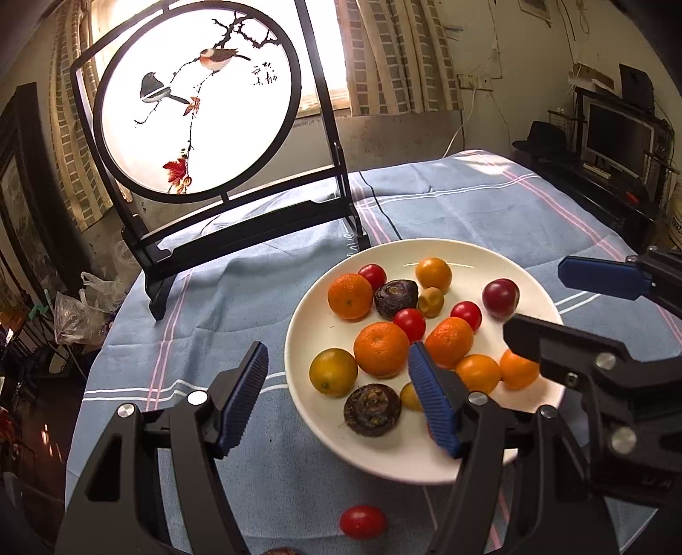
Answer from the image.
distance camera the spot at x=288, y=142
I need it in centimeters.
91.9 cm from the camera.
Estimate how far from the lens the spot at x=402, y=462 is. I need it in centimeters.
Somewhere near 14.5 cm.
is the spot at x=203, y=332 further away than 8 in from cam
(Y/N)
Y.
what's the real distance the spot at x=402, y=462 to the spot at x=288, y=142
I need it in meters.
I'd say 1.049 m.
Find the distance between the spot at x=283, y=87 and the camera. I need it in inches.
The spot at x=283, y=87 sits about 10.7 in away.
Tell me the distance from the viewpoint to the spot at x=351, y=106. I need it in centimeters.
74.1 cm.
